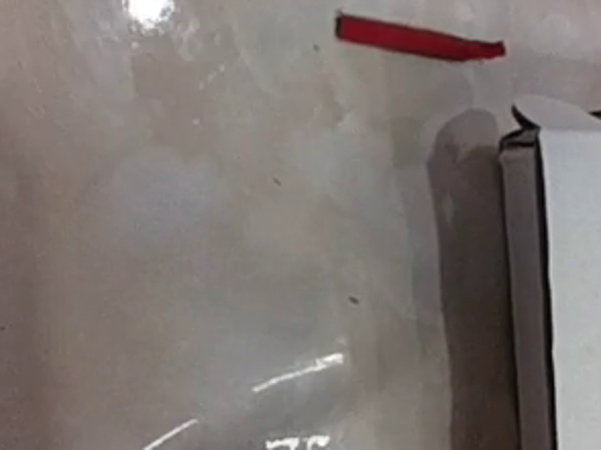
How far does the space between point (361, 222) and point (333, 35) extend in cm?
3.2

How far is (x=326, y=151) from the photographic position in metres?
0.116

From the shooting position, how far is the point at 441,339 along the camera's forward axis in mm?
132

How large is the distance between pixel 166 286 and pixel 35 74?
0.033 meters

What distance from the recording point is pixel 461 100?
0.139m

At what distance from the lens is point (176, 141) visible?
0.099 meters

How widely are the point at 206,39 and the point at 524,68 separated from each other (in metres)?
0.083

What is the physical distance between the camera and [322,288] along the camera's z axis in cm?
11.4

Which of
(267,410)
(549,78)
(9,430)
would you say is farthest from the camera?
(549,78)

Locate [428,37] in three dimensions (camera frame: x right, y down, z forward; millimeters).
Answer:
(24, -36, 132)

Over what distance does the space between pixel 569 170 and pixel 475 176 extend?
30 mm

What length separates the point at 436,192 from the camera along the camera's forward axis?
0.436ft

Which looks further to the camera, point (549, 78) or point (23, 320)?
point (549, 78)

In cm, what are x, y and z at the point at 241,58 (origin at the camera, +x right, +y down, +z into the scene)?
(-0.9, -2.5, 10.6)

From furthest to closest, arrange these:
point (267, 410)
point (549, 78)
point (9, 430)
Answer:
point (549, 78), point (267, 410), point (9, 430)

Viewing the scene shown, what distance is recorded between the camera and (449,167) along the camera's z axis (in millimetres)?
136

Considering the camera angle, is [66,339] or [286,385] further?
[286,385]

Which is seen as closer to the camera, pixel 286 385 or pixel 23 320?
pixel 23 320

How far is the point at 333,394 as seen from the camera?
0.115m

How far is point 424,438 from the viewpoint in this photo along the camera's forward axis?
0.421 ft

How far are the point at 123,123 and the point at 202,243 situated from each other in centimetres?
2.0

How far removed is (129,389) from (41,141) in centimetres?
3.4

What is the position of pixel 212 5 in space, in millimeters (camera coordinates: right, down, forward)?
(-14, -32, 103)
